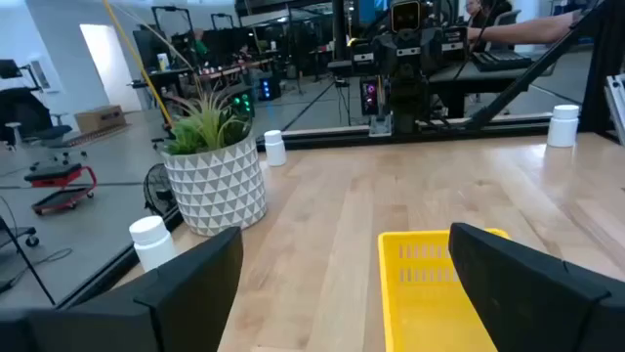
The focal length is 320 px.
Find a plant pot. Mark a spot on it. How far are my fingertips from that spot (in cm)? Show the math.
Where the fingertips would meet: pixel (344, 234), depth ~ 11.0 cm
Plant pot: pixel (216, 177), depth ~ 41.3 cm
Forward = object depth - fingertip depth = 41.3 - 11.0 = 30.3 cm
Right of the fingertips ~ -13.9 cm
Down from the fingertips ~ -2.2 cm
Total distance = sqrt(forward**2 + right**2 + down**2) = sqrt(30.3**2 + (-13.9)**2 + (-2.2)**2) = 33.4 cm
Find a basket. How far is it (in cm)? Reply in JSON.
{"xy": [433, 323], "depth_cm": 27.2}
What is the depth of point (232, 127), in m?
0.43
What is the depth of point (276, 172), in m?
0.66
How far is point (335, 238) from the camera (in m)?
0.41
